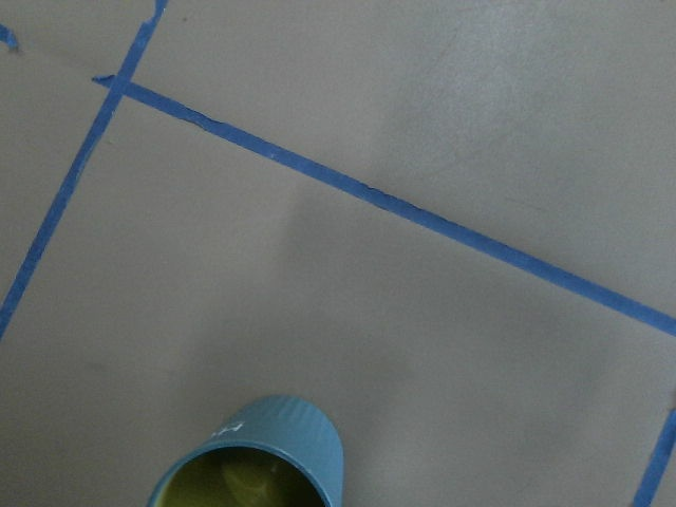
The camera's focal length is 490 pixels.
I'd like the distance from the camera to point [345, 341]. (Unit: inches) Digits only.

11.8

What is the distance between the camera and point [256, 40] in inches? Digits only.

12.4

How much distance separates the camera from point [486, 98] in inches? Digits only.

12.0

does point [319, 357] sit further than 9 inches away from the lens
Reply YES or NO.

YES

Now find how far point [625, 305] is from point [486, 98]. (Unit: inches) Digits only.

5.9

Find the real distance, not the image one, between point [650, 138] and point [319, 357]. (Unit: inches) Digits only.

9.5

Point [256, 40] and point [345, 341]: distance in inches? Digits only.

7.9

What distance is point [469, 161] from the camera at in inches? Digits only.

11.9

